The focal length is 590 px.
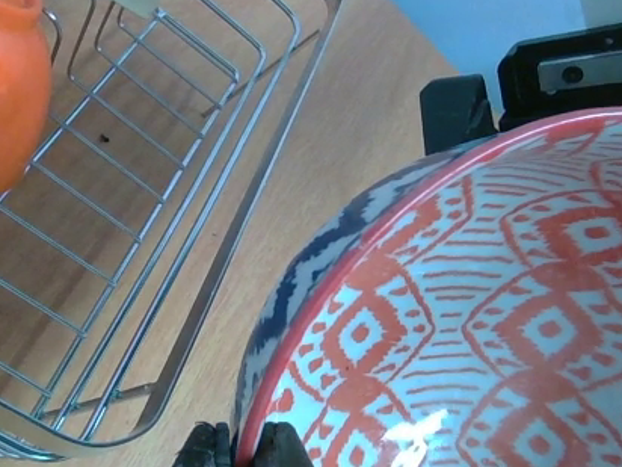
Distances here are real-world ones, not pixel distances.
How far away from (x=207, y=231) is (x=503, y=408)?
0.753 feet

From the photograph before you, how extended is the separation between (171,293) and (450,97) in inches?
7.26

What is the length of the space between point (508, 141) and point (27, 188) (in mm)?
259

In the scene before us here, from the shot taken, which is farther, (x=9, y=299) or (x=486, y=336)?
(x=9, y=299)

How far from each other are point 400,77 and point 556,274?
0.491 m

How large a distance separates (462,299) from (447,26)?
0.651 m

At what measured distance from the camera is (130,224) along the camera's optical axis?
1.031 ft

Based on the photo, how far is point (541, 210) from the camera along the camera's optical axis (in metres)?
0.128

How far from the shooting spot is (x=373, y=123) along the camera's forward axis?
53.1 centimetres

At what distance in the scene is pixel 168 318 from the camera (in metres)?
0.303

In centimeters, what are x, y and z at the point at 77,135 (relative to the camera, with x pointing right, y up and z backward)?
(-12.9, 5.5, -31.5)

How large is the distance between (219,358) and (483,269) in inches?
7.97

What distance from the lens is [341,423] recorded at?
0.439 feet

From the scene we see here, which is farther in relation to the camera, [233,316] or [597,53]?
[233,316]

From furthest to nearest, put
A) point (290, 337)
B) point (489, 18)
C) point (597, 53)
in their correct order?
point (489, 18)
point (597, 53)
point (290, 337)

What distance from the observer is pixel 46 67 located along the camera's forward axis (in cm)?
20.5

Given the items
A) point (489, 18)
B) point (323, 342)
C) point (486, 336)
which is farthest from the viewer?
point (489, 18)

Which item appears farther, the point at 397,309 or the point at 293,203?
the point at 293,203

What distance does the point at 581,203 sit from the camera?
0.126 m

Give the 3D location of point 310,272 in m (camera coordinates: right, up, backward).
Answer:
(0.000, -0.006, -0.089)

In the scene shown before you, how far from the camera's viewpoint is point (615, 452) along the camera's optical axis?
0.476 feet

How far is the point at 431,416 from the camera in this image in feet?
0.480

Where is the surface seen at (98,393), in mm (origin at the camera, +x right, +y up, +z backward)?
(-97, -74, -260)
